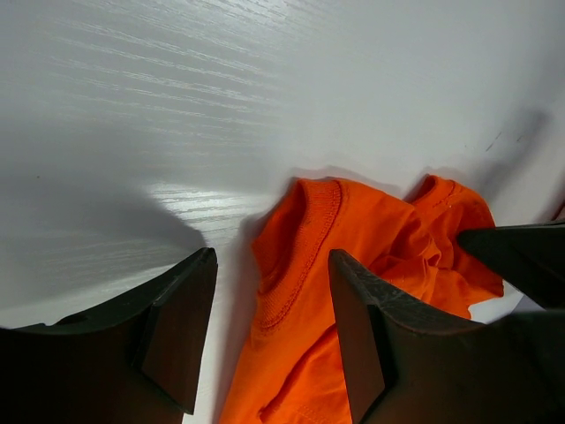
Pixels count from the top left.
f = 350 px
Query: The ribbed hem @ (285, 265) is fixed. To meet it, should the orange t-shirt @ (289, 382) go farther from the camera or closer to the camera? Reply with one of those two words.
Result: Closer
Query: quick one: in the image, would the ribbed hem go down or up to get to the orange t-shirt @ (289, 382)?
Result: Down
